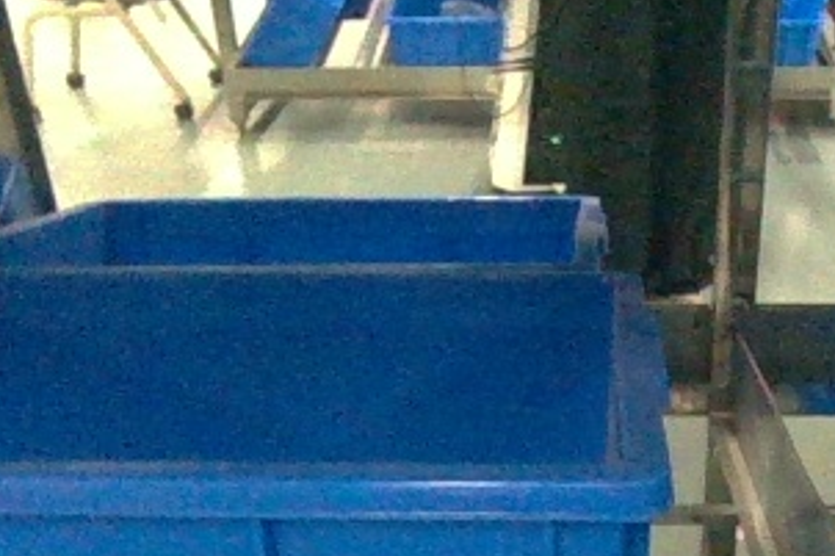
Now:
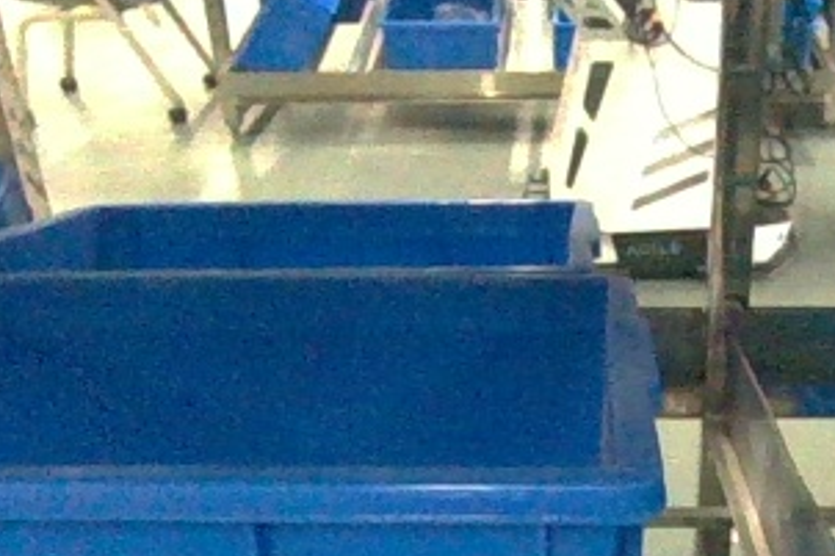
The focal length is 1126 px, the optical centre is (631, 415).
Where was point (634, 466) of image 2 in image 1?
[641, 463]
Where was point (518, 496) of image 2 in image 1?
[525, 493]
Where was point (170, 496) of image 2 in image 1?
[175, 492]
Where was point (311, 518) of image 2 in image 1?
[317, 514]
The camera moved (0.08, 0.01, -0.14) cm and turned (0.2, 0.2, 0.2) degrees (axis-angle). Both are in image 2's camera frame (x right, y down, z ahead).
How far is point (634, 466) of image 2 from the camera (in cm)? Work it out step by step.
Same point in image 1: (641, 463)
Lens distortion: small
With the camera's turn undone = (641, 463) rotated by (-0.2, -0.2, -0.2) degrees = (637, 467)
Parallax in x = 637 - 634 = 3 px, too small to triangulate
Estimated depth ~ 38.2 cm
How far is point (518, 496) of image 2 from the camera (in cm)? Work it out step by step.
Same point in image 1: (525, 493)
Lens distortion: small
With the camera's turn undone = (525, 493) rotated by (-0.2, -0.2, -0.2) degrees = (521, 497)
Parallax in x = 521 - 518 = 3 px, too small to triangulate
Estimated depth ~ 36.6 cm
